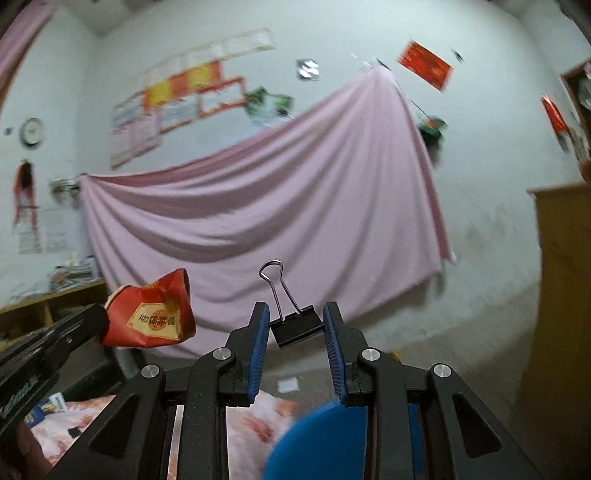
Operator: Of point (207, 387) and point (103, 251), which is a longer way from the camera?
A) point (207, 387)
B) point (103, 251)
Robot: B
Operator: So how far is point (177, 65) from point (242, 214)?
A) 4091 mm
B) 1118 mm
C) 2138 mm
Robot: B
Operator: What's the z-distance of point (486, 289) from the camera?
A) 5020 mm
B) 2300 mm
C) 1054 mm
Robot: C
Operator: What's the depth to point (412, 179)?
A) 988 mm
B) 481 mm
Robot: A
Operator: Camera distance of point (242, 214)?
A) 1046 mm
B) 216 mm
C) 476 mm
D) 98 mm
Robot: A
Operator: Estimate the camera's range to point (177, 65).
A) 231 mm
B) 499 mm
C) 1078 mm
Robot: C
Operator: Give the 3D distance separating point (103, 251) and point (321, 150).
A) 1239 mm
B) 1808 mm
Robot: A
